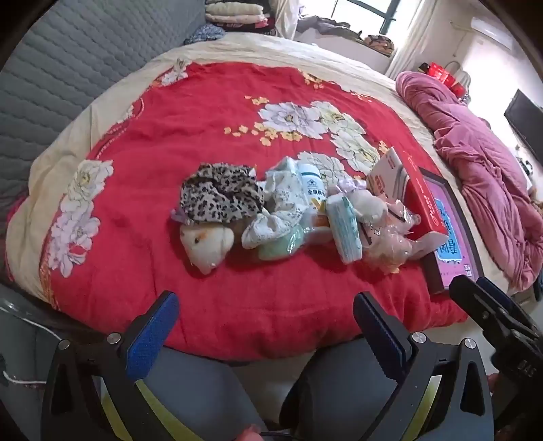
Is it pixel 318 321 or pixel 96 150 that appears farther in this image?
pixel 96 150

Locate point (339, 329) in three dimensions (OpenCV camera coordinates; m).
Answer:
(0.078, 0.106, 0.203)

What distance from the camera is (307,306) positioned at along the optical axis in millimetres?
207

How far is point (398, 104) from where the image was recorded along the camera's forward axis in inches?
32.68

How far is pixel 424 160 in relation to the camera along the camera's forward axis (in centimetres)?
47.9

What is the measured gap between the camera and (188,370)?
164 millimetres

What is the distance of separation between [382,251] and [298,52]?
168.9 centimetres

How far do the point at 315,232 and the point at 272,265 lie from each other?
0.204ft

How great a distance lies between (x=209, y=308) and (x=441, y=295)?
34.3cm

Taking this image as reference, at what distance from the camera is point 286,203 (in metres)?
0.219

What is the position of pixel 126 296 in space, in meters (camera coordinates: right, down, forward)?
(-0.150, 0.068, 0.178)

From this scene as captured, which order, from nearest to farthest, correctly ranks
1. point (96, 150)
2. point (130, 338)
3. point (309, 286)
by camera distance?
point (130, 338), point (309, 286), point (96, 150)

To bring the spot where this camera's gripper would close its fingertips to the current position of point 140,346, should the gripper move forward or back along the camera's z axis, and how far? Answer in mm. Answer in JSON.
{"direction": "back", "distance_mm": 66}

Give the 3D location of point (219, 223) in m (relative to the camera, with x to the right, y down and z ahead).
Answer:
(-0.048, -0.009, 0.200)

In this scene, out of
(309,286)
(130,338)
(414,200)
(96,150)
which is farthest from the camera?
(96,150)

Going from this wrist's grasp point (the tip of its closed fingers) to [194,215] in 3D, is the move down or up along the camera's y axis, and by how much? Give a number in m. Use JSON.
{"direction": "up", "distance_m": 0.051}

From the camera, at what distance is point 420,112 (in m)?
0.747

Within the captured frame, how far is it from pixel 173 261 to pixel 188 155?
18.9cm

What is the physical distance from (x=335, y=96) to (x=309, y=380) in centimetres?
77.7

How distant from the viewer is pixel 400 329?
0.071 meters

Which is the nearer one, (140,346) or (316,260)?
(140,346)

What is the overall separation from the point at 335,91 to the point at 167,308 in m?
0.803

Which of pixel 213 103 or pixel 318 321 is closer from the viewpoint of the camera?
pixel 318 321

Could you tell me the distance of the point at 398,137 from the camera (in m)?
0.525

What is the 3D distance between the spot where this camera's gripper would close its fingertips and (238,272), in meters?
0.097

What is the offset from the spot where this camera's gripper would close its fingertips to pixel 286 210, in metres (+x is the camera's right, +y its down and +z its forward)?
(0.018, -0.057, 0.075)

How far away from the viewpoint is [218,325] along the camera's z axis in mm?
188
